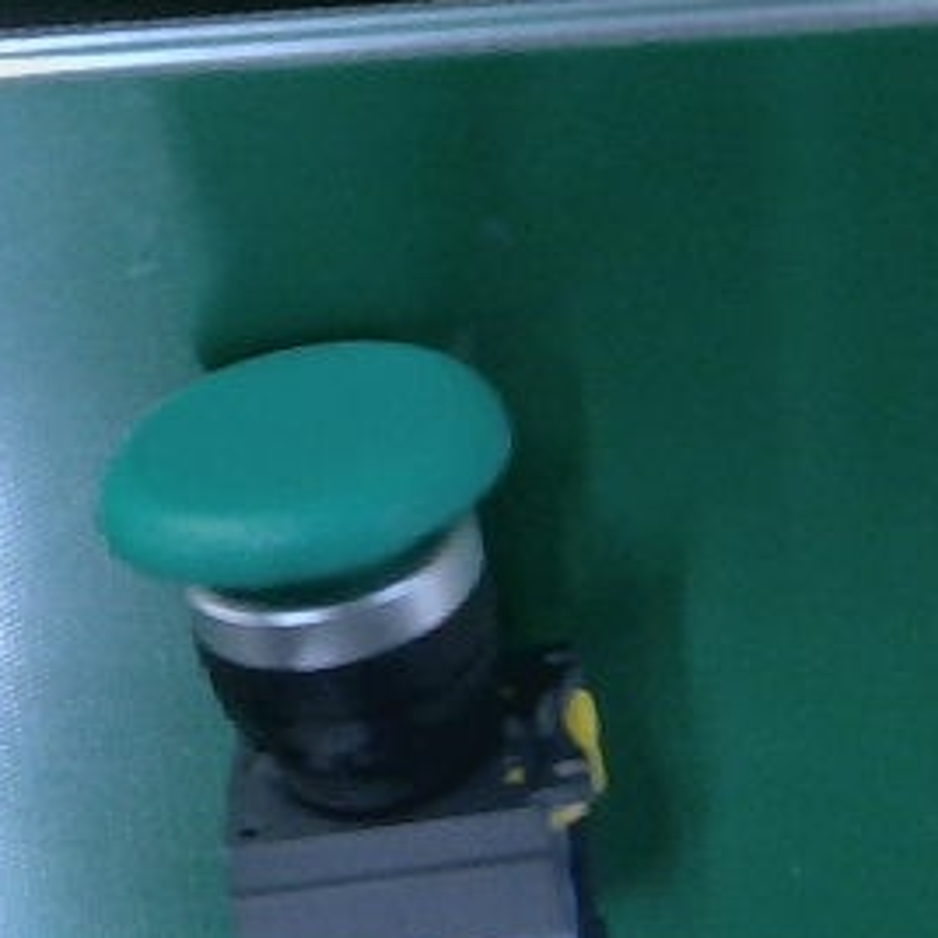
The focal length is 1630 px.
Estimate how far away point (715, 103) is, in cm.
15.3
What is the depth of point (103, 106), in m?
0.158
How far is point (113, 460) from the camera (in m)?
0.158
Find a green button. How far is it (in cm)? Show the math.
Location: (306, 463)
Opposite edges: (103, 517), (504, 417)
Size in the image = √((504 − 103)² + (517 − 417)²) = 413 px
Physical size ≈ 3.9 cm
Depth = focal length × physical size ÷ size in the image = 1630 × 3.9 ÷ 413 = 15.4 cm
